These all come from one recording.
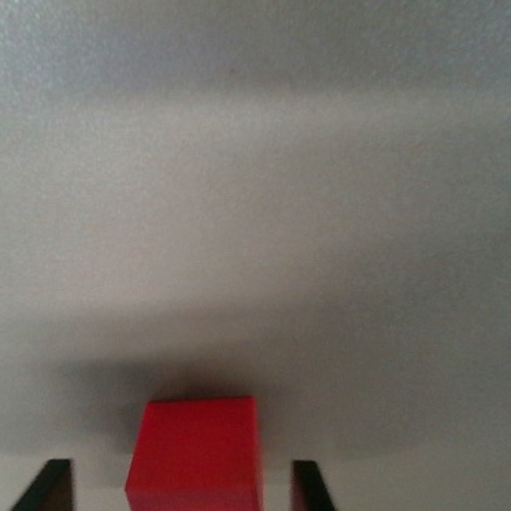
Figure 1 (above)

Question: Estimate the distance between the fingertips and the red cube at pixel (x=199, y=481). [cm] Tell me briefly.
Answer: I'd put it at 3.4cm.

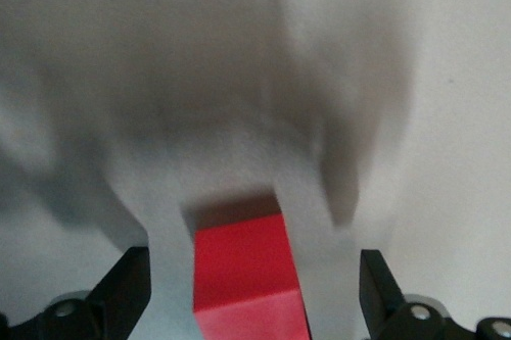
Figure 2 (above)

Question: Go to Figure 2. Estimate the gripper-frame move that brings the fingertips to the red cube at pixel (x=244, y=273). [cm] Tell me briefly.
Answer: That's 0.1cm left, 1.8cm up and 3.5cm back.

